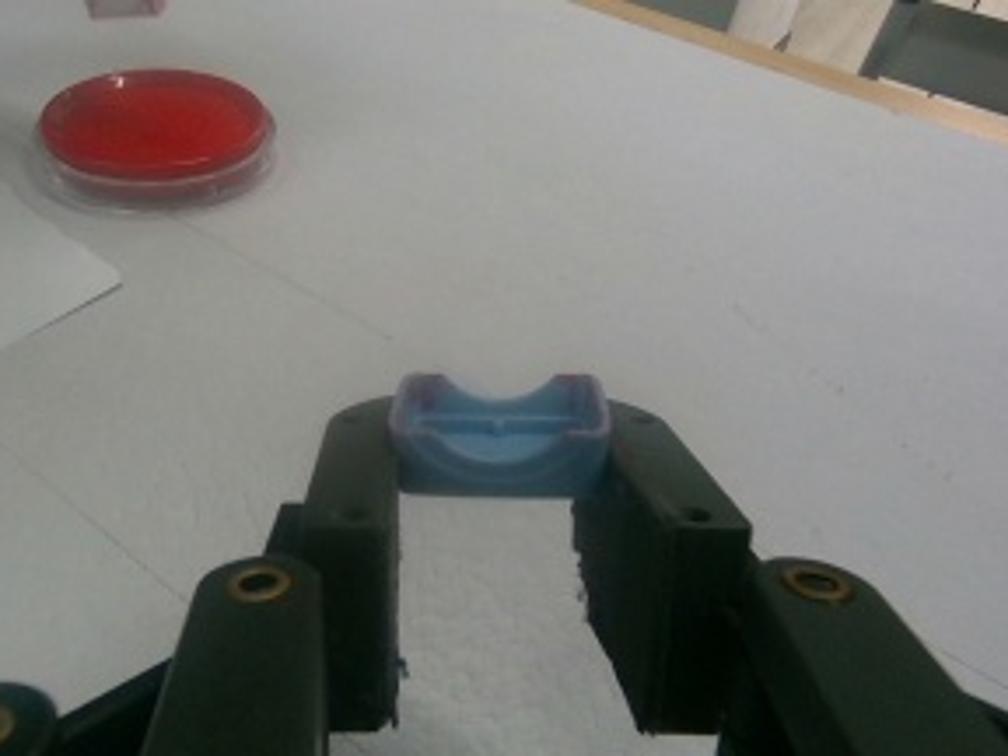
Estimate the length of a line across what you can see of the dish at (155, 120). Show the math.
Real span: about 7.4 cm
Edges: (40, 138), (271, 138)
Apparent span = 271 - 40 = 231 px
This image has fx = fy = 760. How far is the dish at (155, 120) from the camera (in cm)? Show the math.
Distance = focal length * real span / apparent span = 760 * 7.4 / 231 = 24.3 cm
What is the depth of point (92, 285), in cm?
21.9
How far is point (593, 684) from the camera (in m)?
0.149
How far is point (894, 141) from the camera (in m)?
0.335
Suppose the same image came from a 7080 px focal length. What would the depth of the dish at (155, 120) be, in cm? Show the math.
Distance = focal length * real span / apparent span = 7080 * 7.4 / 231 = 226.8 cm
